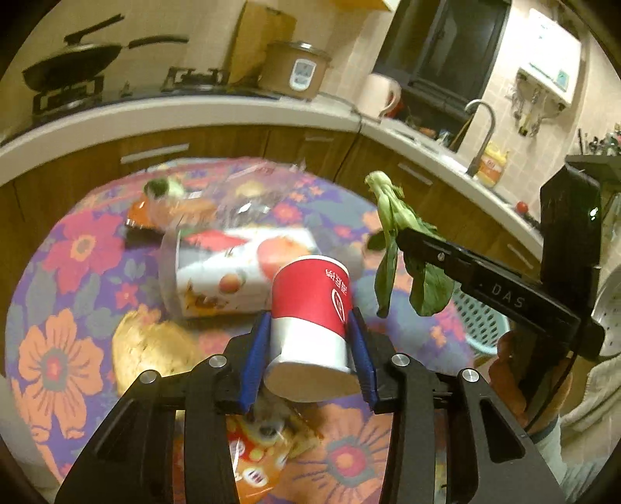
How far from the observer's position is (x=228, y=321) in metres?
0.19

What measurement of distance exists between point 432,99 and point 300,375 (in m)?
1.54

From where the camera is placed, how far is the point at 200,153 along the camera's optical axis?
434mm

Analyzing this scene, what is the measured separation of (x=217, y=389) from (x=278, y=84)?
954mm

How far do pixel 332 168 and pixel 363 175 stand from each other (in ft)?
0.44

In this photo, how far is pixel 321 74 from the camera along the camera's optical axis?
747 mm

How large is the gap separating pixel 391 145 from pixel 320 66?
1.382ft

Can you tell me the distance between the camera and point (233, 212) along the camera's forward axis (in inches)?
7.48

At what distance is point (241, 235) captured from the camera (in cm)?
18.1

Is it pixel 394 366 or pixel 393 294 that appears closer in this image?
pixel 394 366

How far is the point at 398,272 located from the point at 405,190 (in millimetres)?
621

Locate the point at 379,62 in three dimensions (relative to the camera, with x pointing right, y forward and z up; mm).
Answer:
(450, 1132, 1279)

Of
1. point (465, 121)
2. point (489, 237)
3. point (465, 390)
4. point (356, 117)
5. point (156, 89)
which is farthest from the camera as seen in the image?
point (465, 121)

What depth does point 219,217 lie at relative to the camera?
0.597 feet

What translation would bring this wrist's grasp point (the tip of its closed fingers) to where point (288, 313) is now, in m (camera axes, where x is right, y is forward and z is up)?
(-0.010, -0.019, 0.008)

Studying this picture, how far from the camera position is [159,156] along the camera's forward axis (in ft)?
1.17

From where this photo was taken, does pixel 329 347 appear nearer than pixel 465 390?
No

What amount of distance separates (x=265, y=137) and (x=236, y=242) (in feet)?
1.54

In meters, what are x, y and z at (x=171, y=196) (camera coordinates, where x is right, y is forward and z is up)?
(-0.161, 0.236, 0.070)

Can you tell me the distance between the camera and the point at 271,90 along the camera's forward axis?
74.1 centimetres

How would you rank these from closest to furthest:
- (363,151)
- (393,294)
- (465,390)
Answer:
(465,390) < (393,294) < (363,151)

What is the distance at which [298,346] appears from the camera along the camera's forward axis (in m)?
0.10

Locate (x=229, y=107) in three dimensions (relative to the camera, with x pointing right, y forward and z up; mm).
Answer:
(-165, 396, 305)

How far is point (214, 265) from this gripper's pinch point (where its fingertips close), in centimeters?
7.6

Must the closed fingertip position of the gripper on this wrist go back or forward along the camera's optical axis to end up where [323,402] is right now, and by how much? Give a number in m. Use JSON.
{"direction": "forward", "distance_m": 0.032}

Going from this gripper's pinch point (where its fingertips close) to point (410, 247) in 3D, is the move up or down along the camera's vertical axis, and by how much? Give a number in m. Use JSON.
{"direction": "up", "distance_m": 0.042}
